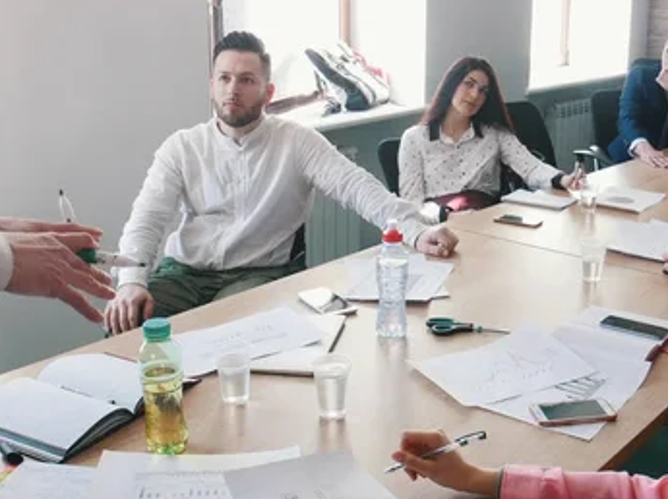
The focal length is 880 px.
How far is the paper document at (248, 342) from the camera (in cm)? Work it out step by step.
Endpoints: (181, 365), (319, 327)
Real span ~ 29.8 cm
Span in pixels = sqrt((319 - 181)**2 + (365 - 327)**2) = 143 px
Depth = focal length * real span / span in pixels = 880 * 29.8 / 143 = 183.4 cm
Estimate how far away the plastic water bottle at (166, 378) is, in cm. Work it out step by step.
Endpoints: (157, 317), (168, 455)
Real span ~ 22.2 cm
Span in pixels = sqrt((168 - 157)**2 + (455 - 317)**2) = 138 px
Depth = focal length * real span / span in pixels = 880 * 22.2 / 138 = 141.6 cm
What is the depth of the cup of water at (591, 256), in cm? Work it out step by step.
Endpoints: (593, 237), (593, 282)
Real span ~ 11.6 cm
Span in pixels = 282 - 237 = 45 px
Depth = focal length * real span / span in pixels = 880 * 11.6 / 45 = 226.8 cm
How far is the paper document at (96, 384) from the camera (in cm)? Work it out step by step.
Endpoints: (40, 370), (141, 404)
Real span ~ 19.7 cm
Span in pixels = sqrt((141 - 40)**2 + (404 - 370)**2) = 107 px
Depth = focal length * real span / span in pixels = 880 * 19.7 / 107 = 162.0 cm
